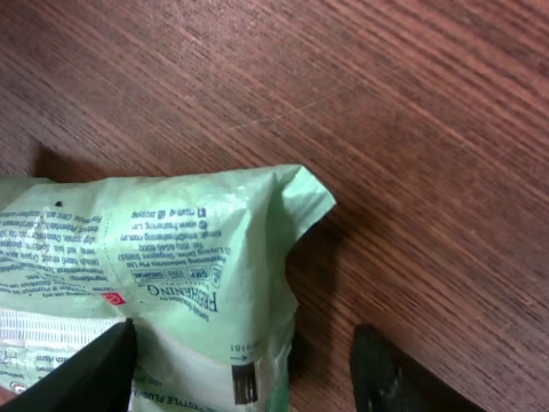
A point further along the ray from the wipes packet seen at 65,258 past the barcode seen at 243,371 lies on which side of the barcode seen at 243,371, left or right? right
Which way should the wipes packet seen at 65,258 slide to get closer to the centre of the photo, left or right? right
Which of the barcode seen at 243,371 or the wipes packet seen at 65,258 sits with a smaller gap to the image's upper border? the wipes packet
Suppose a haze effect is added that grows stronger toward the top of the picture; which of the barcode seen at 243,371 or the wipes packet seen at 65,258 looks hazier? the wipes packet
